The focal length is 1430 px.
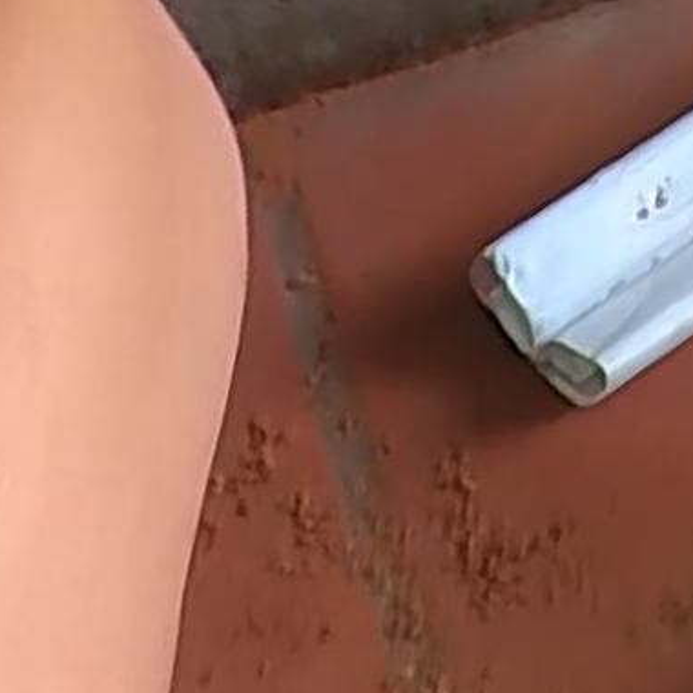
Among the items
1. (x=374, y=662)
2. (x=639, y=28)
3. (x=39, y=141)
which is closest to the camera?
(x=39, y=141)

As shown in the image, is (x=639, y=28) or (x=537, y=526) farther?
(x=639, y=28)

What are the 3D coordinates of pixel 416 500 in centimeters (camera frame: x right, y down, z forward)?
(2.4, 5.2, 47.8)

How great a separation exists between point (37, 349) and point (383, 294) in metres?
0.372

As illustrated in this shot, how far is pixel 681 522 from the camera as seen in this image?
46.9 centimetres

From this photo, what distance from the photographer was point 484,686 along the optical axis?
0.440 metres

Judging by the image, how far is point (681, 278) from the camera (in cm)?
49.0

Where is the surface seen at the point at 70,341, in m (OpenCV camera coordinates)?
(-0.030, 0.000, 0.161)

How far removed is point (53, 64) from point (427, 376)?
1.140 ft

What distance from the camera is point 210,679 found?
0.446m

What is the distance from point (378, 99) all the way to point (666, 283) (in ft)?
0.538

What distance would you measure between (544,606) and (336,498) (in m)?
0.079

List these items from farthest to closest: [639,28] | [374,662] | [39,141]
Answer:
[639,28], [374,662], [39,141]

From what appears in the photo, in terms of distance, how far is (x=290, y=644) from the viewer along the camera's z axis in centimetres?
45.5

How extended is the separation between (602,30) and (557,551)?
25.6 cm

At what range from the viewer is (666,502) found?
0.476 meters

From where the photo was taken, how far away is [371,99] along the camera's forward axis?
1.955 feet

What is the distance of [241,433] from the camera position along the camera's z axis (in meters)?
0.500

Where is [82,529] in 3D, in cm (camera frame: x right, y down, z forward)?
(-2.9, 2.0, 15.8)

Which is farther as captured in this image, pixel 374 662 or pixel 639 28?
pixel 639 28

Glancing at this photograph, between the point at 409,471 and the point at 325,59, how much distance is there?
0.585 feet

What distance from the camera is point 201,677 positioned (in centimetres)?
44.7

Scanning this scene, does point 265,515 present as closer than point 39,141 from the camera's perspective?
No
